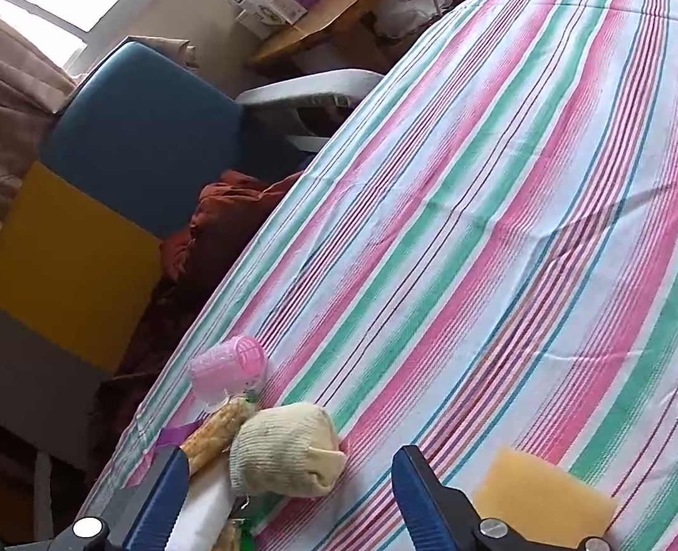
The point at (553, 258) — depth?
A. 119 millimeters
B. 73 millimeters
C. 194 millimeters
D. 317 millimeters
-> C
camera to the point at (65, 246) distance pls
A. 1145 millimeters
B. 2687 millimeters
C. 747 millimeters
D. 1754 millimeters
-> C
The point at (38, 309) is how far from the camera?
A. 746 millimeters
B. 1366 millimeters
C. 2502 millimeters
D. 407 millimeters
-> A
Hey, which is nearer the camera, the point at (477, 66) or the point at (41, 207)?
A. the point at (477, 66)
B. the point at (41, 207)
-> A
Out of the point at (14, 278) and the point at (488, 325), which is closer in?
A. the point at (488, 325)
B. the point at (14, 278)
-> A
